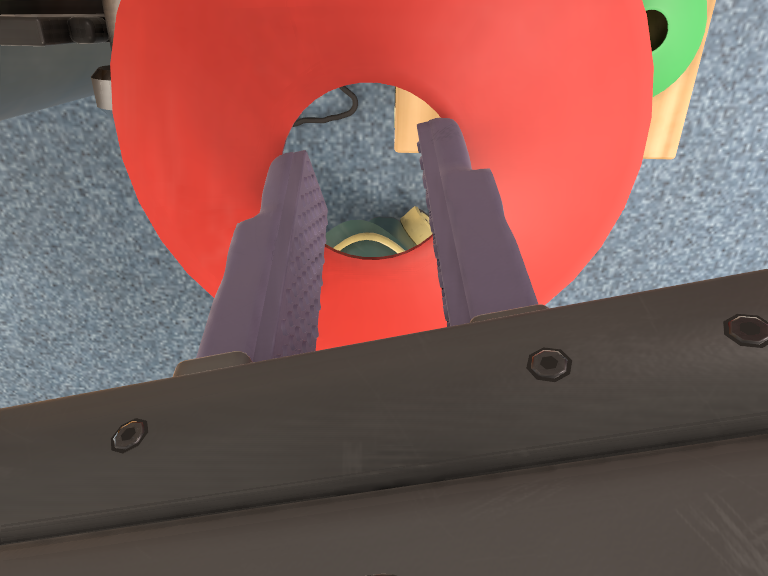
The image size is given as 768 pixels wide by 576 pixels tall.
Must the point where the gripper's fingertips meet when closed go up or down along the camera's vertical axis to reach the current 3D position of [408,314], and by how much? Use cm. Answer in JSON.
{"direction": "down", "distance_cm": 4.2}

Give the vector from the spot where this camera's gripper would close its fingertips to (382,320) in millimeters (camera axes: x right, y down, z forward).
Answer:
(3, 44, 44)

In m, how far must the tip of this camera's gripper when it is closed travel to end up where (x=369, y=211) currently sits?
1.36

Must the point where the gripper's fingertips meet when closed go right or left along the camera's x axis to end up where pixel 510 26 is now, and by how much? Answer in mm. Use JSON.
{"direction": "right", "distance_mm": 37}

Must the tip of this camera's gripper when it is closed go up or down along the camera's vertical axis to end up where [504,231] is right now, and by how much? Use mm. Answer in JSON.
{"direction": "down", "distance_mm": 22}

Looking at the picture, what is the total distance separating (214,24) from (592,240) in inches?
5.68

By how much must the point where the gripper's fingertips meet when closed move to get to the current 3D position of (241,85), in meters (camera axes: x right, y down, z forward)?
(-0.034, -0.022, -0.003)

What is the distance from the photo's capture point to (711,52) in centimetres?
129.3

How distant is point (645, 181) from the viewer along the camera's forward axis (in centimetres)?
143.6

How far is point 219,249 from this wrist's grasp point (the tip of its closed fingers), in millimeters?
68

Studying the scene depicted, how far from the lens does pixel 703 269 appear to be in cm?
154.4

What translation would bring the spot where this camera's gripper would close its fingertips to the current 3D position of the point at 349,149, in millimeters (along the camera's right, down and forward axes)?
(-86, -327, 1269)

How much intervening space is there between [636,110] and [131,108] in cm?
16.8

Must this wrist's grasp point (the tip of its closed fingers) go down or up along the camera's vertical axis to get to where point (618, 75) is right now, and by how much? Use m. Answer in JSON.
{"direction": "up", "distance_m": 0.033}

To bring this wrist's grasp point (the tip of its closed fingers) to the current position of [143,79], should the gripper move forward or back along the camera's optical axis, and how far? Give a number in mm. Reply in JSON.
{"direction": "forward", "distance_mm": 25}

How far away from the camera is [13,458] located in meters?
0.07

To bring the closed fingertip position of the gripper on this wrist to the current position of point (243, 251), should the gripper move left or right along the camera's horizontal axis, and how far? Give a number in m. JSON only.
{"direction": "left", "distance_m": 0.025}

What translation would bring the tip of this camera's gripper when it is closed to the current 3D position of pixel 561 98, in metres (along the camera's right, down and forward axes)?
(0.055, -0.022, 0.008)

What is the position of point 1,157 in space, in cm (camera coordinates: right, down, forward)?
(-101.5, -34.6, 145.2)

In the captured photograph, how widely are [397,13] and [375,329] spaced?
0.350 feet
